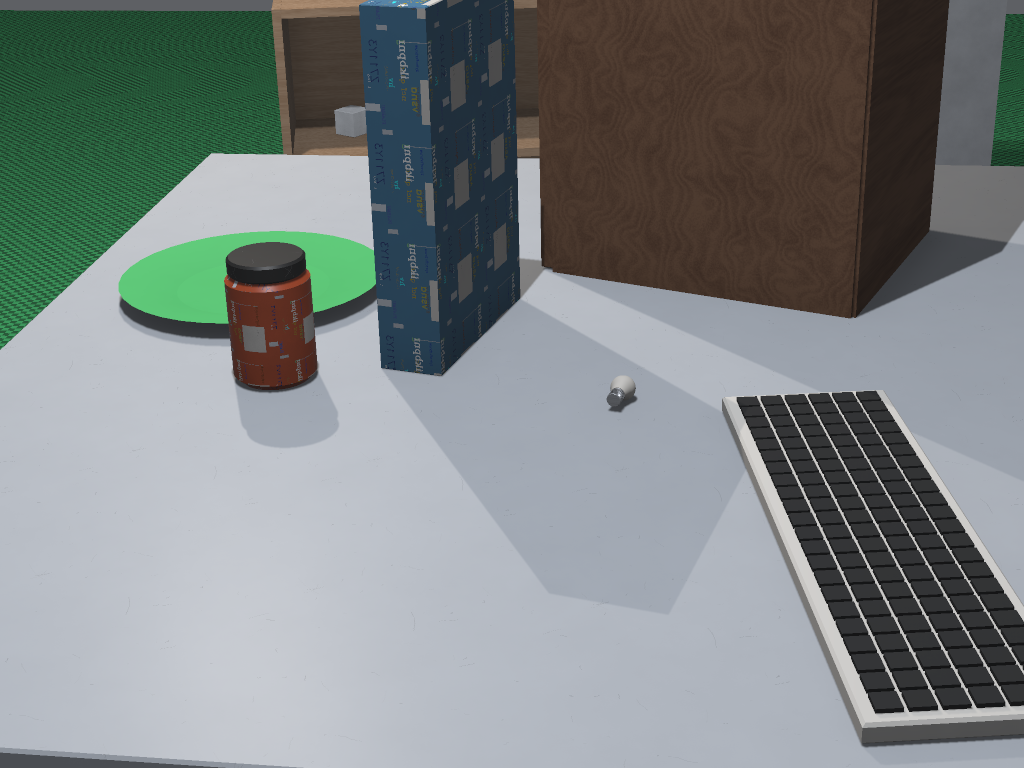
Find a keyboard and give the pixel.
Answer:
(885, 567)

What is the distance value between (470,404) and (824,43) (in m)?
0.43

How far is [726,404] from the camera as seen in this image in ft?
4.17

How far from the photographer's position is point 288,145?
8.047 feet

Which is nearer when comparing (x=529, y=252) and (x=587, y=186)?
(x=587, y=186)

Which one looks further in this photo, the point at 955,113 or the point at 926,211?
the point at 955,113

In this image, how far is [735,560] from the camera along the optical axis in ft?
3.54

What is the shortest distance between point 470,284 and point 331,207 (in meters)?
0.44

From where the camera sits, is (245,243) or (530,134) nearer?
(245,243)

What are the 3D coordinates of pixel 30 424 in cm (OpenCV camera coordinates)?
(-38.6, 3.2, 129.7)

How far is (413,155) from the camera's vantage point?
1291 mm

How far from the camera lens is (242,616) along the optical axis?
102.9 cm

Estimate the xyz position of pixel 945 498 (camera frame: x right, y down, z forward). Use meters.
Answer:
(0.300, 0.079, 1.120)

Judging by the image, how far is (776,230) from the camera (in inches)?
57.56

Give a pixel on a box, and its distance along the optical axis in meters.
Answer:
[441,174], 1.309 meters

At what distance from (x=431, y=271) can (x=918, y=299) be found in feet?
1.56

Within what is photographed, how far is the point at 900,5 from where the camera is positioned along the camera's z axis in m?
1.42

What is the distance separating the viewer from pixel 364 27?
126.2 cm

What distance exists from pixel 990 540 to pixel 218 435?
1.918ft
